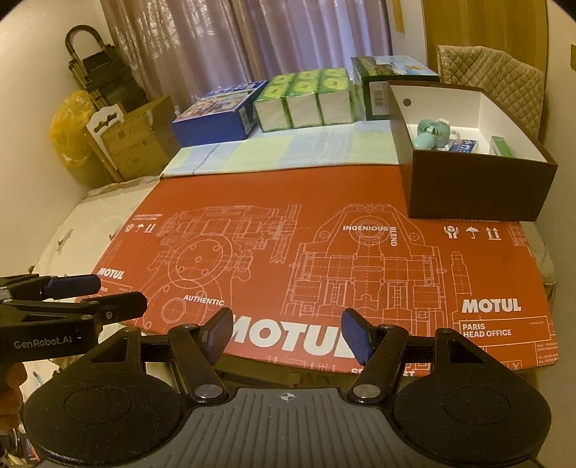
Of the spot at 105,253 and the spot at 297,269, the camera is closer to the spot at 297,269.
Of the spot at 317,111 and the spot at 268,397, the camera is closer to the spot at 268,397.
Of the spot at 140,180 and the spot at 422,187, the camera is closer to the spot at 422,187.
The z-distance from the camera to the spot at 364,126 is 60 centimeters.
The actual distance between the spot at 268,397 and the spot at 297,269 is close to 31 centimeters.
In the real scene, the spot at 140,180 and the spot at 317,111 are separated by 113 centimeters, point to point.
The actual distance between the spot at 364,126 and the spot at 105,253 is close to 67 centimeters.
